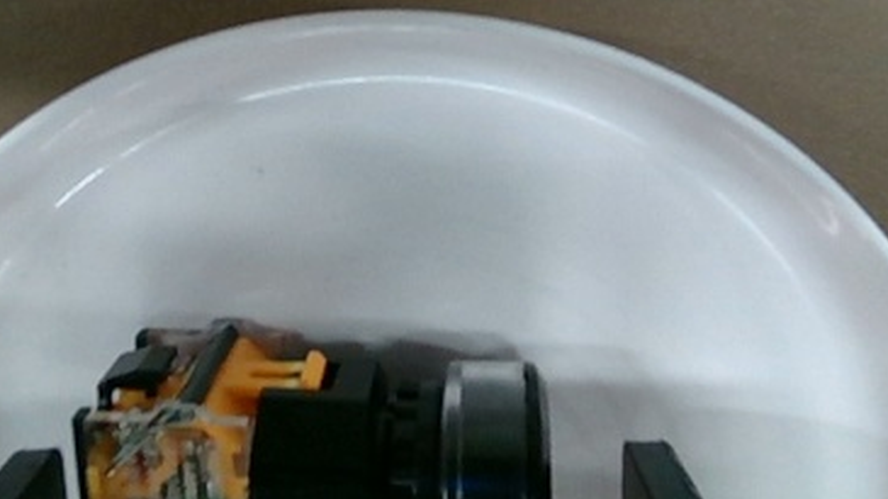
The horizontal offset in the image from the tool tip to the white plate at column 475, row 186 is 0.02 m right.
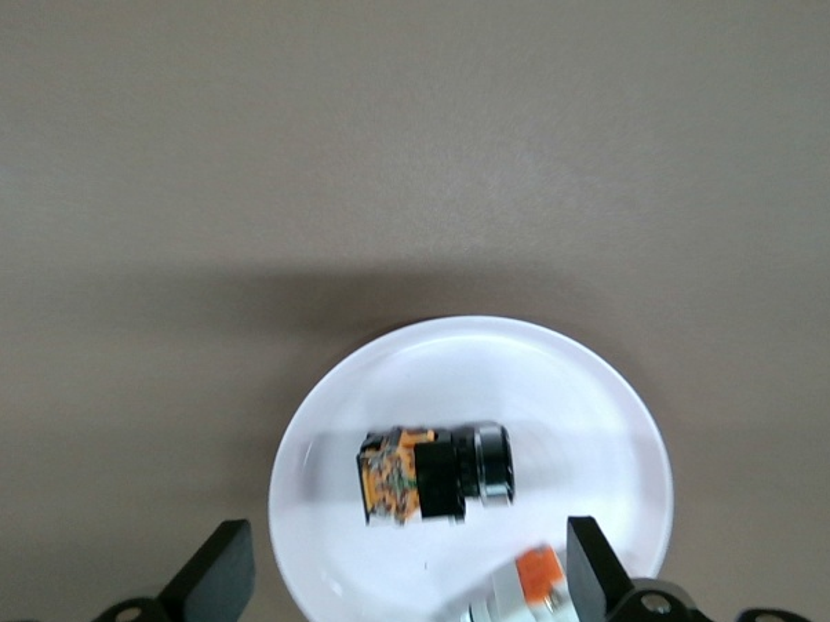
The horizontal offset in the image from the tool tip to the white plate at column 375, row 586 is 0.02 m left.
